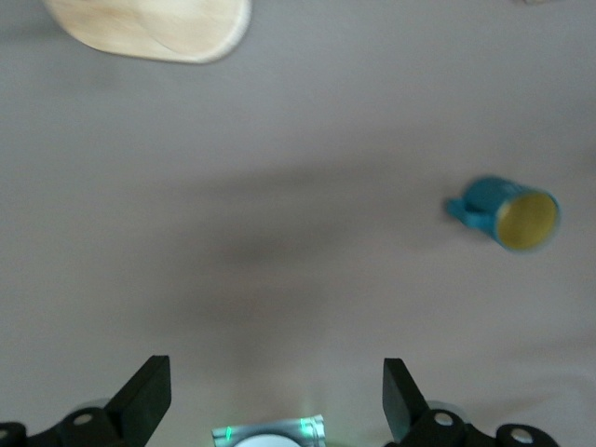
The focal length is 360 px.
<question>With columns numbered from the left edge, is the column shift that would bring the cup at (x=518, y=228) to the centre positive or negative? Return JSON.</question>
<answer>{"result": "negative"}</answer>
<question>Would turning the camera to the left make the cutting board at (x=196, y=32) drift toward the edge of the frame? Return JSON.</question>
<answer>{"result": "no"}</answer>
